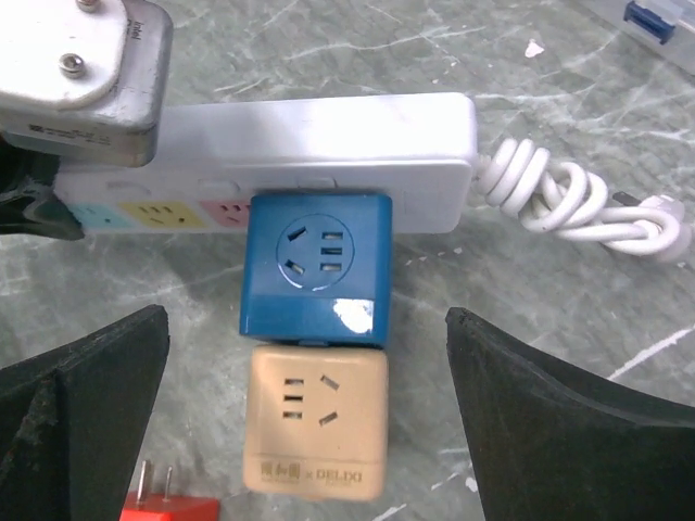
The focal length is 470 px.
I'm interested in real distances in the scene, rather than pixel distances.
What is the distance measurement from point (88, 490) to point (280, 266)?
10.6cm

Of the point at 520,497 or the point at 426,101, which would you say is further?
the point at 426,101

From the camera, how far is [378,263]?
185 mm

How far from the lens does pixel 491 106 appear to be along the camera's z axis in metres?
0.294

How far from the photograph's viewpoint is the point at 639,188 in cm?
27.1

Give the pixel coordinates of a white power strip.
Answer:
(289,121)

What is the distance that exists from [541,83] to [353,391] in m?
0.225

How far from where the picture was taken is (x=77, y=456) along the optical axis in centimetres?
9.3

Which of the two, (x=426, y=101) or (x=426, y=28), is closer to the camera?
(x=426, y=101)

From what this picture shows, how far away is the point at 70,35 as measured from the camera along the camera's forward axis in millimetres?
111

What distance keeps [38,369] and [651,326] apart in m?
0.278

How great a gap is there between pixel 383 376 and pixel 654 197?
172mm

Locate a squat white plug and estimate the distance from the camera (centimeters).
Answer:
(666, 210), 22.5 centimeters

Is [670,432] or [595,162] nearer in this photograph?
[670,432]

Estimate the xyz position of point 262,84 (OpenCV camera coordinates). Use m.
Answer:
(-0.060, -0.123, 0.325)

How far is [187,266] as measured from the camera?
0.307 meters

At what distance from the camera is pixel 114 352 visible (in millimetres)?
108

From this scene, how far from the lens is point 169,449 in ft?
0.936

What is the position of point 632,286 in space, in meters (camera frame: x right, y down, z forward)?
(0.154, 0.014, 0.262)
